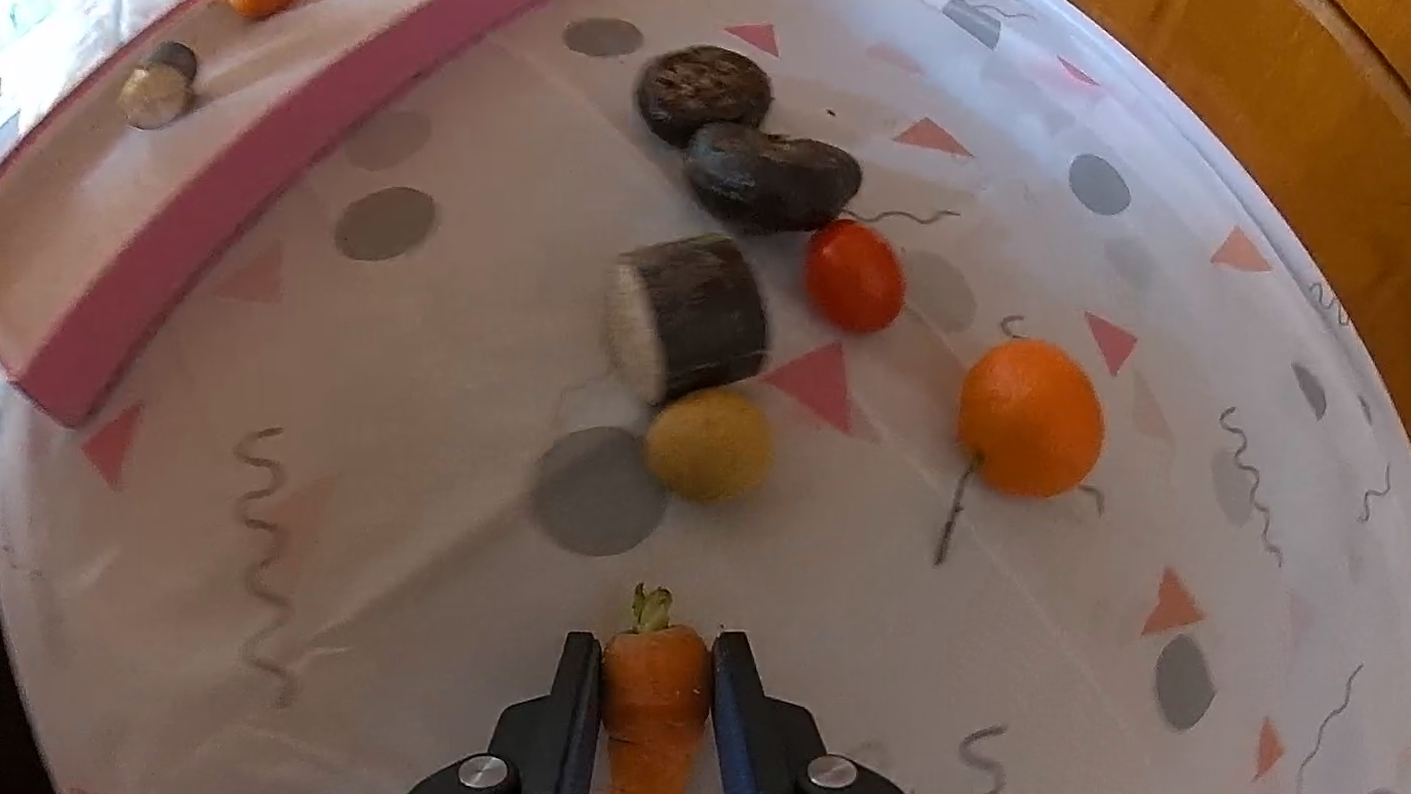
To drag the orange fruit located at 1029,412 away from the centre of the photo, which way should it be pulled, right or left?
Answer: right
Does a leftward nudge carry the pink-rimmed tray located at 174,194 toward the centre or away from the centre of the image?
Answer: away from the centre
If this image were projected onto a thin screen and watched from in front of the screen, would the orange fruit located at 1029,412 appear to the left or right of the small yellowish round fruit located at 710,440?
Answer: right
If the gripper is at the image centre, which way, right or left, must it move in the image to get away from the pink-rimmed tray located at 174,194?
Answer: right
